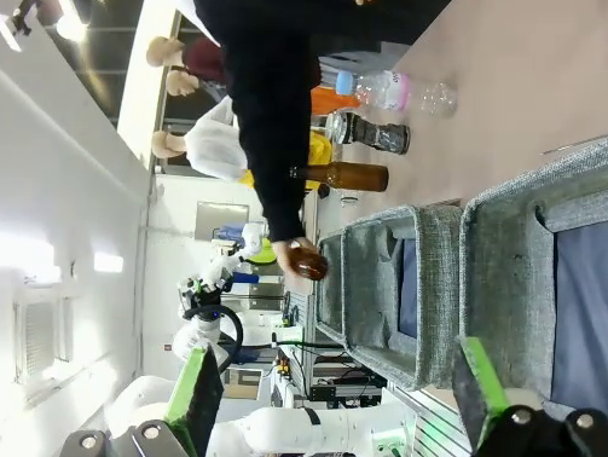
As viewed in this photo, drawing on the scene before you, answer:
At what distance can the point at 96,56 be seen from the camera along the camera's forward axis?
4.741 m

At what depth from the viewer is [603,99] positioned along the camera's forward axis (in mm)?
304

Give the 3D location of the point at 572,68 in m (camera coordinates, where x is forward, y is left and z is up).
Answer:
(0.343, -0.254, 0.155)

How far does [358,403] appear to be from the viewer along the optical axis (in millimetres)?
2241

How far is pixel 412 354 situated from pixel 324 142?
2315mm

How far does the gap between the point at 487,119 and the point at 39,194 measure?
117.94 inches

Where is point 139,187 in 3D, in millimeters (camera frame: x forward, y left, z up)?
(5462, 2160, 533)

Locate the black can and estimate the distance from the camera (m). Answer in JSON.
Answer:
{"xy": [365, 132], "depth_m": 0.737}

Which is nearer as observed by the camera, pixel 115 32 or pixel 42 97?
pixel 42 97

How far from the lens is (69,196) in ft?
10.548

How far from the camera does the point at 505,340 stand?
0.387 meters

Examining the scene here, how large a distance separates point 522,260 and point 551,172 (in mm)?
149

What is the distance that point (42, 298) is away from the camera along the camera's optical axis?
2.729 metres

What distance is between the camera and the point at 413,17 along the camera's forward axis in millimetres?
699

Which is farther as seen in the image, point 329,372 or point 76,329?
point 76,329

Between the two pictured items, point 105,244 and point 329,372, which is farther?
point 105,244

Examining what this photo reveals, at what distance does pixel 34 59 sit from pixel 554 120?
301.3 centimetres

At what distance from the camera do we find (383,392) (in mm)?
1131
